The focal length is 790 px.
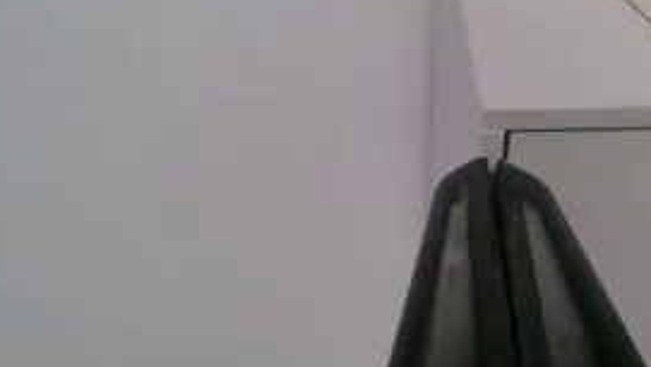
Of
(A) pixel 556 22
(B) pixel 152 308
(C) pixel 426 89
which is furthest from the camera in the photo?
(B) pixel 152 308

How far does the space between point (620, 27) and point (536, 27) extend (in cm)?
3.5

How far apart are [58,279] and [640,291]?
0.52m

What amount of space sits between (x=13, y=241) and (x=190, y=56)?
9.18 inches

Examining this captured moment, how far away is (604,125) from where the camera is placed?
270mm

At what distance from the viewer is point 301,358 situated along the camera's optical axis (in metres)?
0.75

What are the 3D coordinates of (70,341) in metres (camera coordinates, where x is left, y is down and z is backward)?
(0.230, 0.146, -0.743)

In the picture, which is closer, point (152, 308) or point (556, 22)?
point (556, 22)

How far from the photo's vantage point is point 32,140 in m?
0.61

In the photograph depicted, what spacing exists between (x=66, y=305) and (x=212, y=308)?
0.412 feet

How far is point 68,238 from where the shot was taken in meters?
0.67

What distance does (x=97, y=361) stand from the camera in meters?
0.76

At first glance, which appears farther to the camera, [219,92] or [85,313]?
[85,313]

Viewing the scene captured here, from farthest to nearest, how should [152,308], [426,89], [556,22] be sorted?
[152,308], [426,89], [556,22]

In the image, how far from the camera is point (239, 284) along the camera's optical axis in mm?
691

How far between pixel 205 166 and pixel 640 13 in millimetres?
376

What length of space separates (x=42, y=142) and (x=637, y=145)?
0.46 metres

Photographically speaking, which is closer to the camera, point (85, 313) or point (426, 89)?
point (426, 89)

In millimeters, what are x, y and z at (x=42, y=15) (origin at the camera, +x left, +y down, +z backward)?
(184, -110, -548)

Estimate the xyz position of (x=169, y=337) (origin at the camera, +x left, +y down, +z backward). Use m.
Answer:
(0.141, 0.142, -0.735)

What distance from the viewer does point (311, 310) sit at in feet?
2.32

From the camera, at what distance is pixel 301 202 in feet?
2.08

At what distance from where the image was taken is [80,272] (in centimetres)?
68.9
